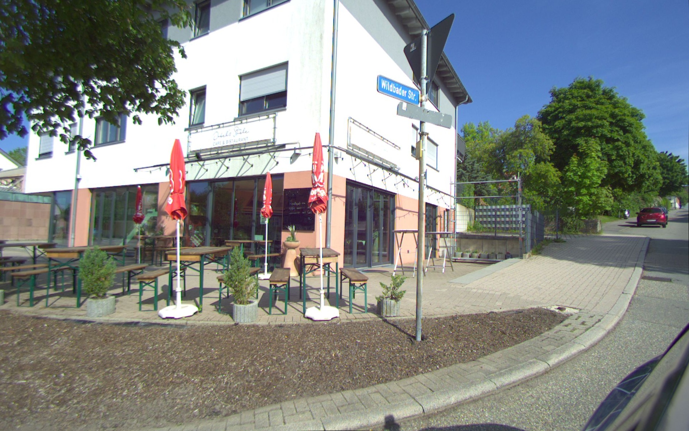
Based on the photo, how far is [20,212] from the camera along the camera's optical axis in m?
26.4

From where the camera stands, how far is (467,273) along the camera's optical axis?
376 inches

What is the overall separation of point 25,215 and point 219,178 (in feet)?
83.7

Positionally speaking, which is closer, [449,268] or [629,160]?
[449,268]

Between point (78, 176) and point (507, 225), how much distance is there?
23527 mm

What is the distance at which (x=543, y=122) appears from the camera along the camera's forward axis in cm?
2992

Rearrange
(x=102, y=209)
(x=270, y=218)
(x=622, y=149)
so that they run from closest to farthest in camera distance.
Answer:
1. (x=270, y=218)
2. (x=102, y=209)
3. (x=622, y=149)

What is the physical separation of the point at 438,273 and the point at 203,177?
7347 millimetres

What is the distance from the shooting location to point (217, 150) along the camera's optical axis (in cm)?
1047

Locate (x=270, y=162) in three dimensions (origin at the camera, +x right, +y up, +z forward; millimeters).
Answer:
(-1840, 1249, 9456)

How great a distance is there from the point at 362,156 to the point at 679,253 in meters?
10.6

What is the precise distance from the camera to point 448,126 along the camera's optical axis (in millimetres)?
4243

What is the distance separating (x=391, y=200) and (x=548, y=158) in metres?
21.6

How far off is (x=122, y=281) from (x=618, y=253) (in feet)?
45.6

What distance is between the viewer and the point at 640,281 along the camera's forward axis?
23.5 ft

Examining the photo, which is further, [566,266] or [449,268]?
[449,268]

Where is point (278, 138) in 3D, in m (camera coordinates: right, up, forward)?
(-1.61, 1.84, 9.32)

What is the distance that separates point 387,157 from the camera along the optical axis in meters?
11.8

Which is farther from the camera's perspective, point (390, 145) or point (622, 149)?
point (622, 149)

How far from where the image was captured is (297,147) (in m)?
7.80

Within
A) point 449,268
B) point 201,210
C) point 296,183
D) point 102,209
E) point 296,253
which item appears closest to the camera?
point 296,253

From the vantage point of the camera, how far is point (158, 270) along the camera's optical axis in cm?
513

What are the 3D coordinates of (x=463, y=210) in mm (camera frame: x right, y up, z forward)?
(7464, 50, 21480)
